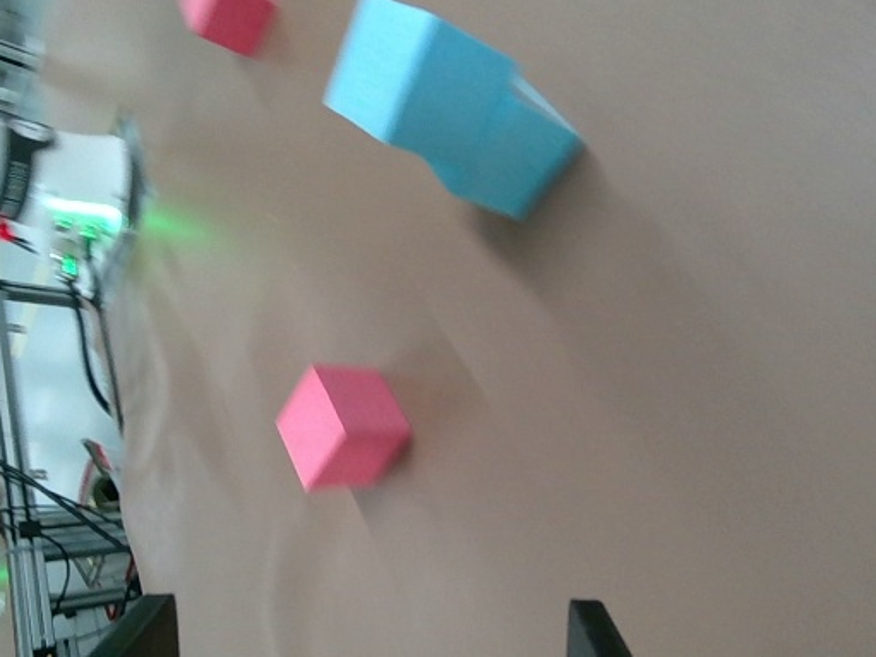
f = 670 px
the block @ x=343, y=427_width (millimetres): 80
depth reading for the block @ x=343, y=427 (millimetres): 408
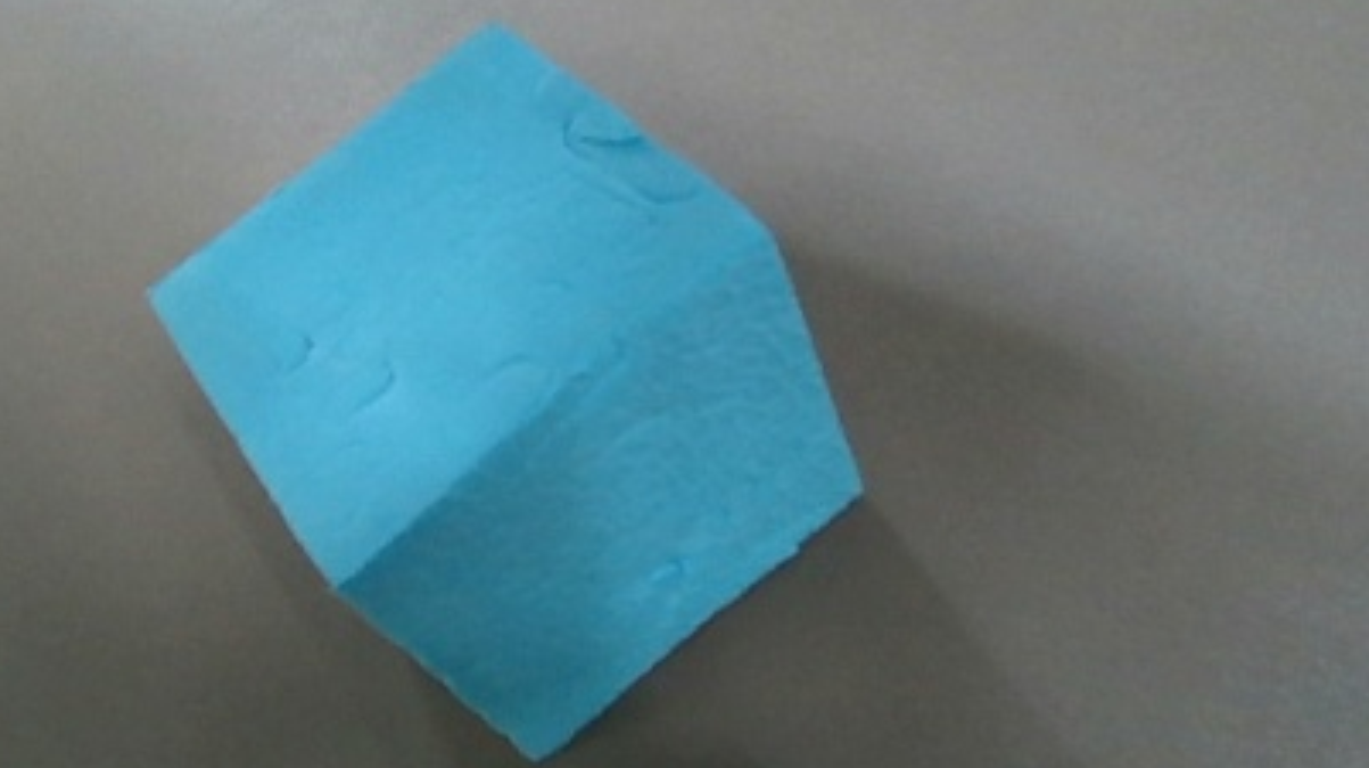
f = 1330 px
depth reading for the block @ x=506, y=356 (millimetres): 146
